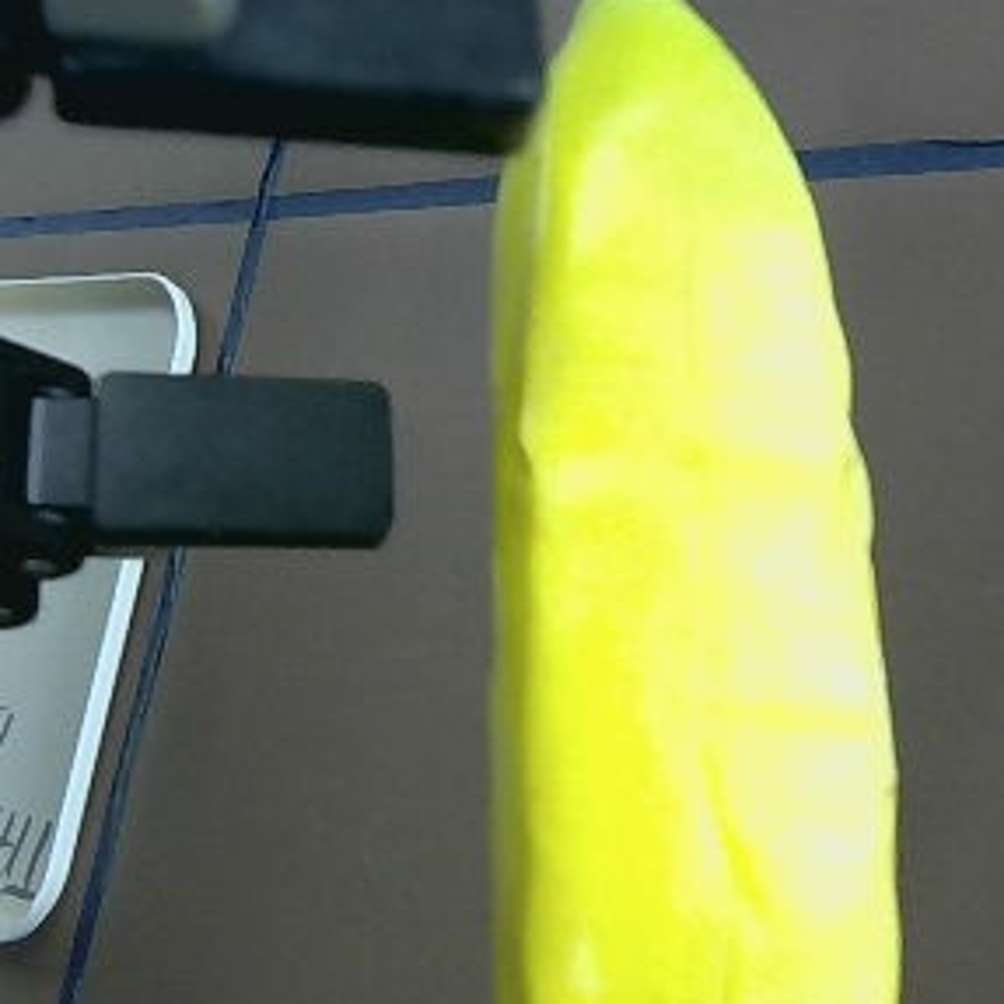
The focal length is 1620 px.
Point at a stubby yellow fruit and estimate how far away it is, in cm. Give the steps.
Position in the image: (690, 690)
Endpoints: (497, 648), (878, 641)
Span in pixels = √((878 - 497)² + (648 - 641)²) = 381 px
Real span ≈ 3.1 cm
Distance = focal length · real span / span in pixels = 1620 · 3.1 / 381 = 13.2 cm
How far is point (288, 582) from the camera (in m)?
0.575
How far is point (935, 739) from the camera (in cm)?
41.2
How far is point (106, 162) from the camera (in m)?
0.718
